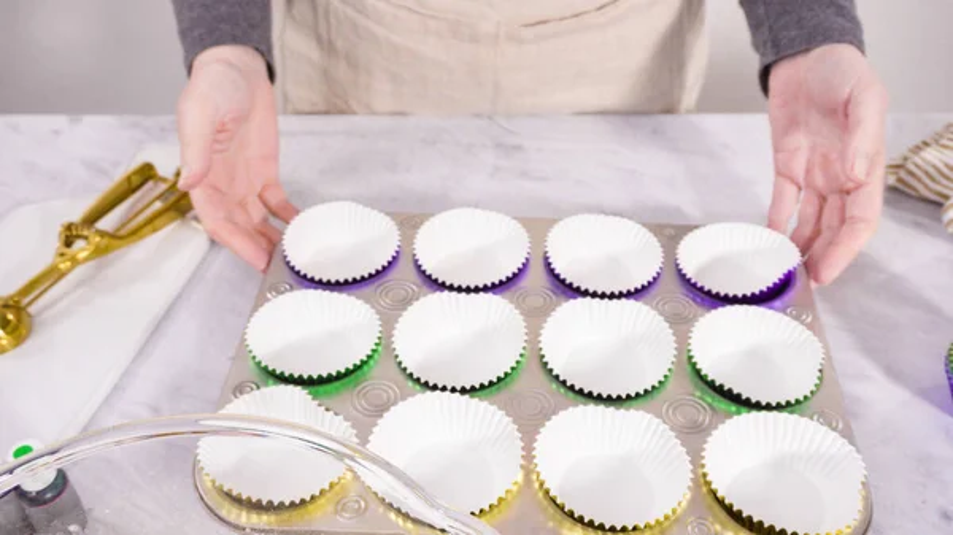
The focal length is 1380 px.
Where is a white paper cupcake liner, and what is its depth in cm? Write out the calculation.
Position in the image: (272, 456)
Opposite edges: (205, 473), (350, 426)
Span in pixels = sqrt((350 - 205)^2 + (473 - 426)^2) = 152 px
Physical span: about 6.6 cm
Distance = focal length * physical span / span in pixels = 1380 * 6.6 / 152 = 59.9 cm
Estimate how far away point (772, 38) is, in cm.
82.1
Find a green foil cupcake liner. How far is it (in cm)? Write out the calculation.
Position in the image: (744, 397)
Opposite edges: (691, 370), (807, 400)
Span in pixels = sqrt((807 - 691)^2 + (400 - 370)^2) = 120 px
Physical span: about 6.1 cm
Distance = focal length * physical span / span in pixels = 1380 * 6.1 / 120 = 70.2 cm
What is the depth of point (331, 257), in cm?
78.2
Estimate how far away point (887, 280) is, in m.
0.792
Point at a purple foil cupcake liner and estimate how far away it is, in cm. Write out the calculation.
Position in the image: (744, 299)
Opposite edges: (682, 278), (787, 289)
Span in pixels = sqrt((787 - 682)^2 + (289 - 278)^2) = 106 px
Physical span: about 5.8 cm
Distance = focal length * physical span / span in pixels = 1380 * 5.8 / 106 = 75.5 cm
